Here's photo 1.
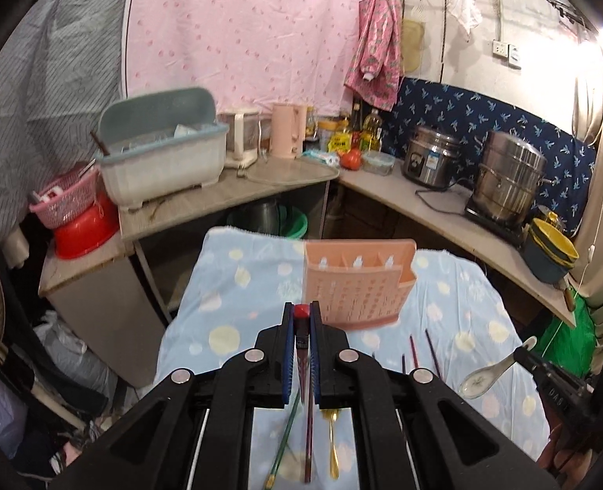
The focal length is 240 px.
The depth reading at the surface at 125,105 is 48 centimeters.
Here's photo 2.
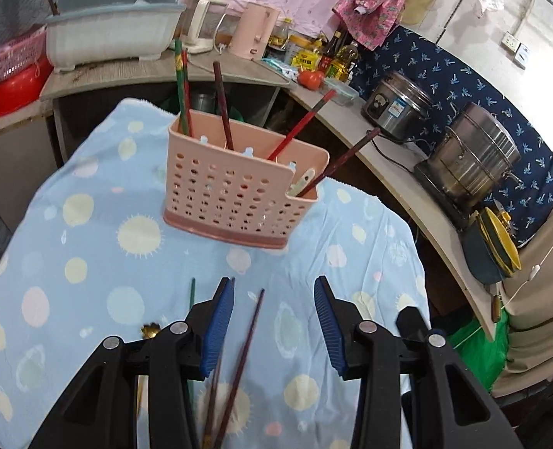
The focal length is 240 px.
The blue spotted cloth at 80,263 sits 22 centimeters from the camera.
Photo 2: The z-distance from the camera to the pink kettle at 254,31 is 68 centimeters.
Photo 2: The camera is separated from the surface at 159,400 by 4 centimeters.
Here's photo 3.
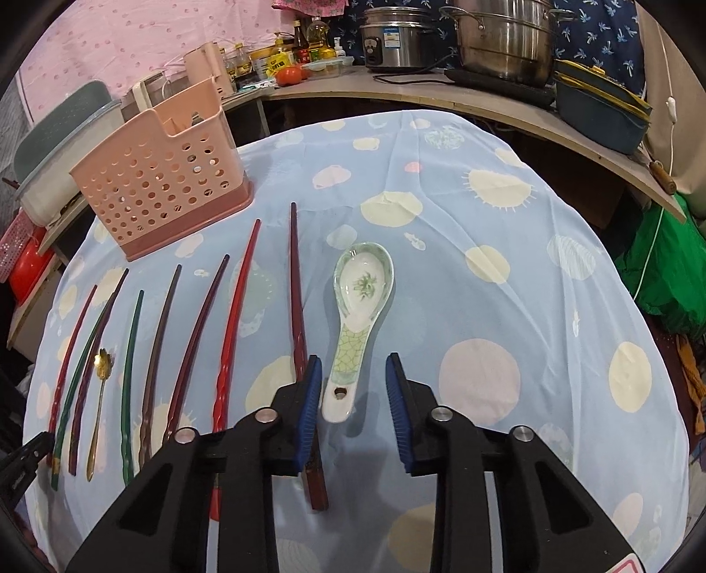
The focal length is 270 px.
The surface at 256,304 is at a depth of 18 centimeters.
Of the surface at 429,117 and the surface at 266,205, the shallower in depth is the surface at 266,205.
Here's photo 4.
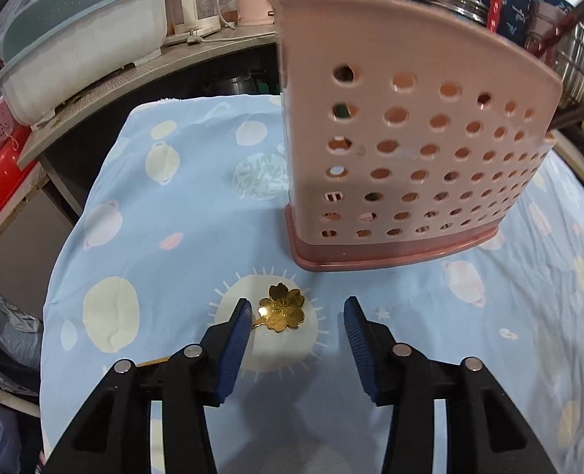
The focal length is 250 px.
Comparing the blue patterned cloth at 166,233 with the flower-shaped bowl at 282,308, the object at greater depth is the blue patterned cloth.
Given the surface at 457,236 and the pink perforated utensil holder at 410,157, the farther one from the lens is the surface at 457,236.
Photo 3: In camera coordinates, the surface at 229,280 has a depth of 20 centimeters.
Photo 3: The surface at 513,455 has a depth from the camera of 6 centimeters.
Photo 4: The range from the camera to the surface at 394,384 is 6 centimeters.
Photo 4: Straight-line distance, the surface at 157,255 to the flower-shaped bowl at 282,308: 10 centimeters.
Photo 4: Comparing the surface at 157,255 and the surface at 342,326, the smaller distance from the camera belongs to the surface at 342,326.
